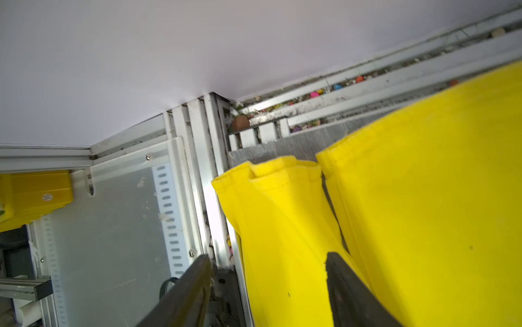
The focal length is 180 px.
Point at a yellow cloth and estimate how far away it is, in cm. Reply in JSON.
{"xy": [272, 199], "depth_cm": 17.6}
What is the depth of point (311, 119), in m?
0.224
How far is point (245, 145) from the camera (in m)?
0.255
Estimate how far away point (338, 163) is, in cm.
19.5
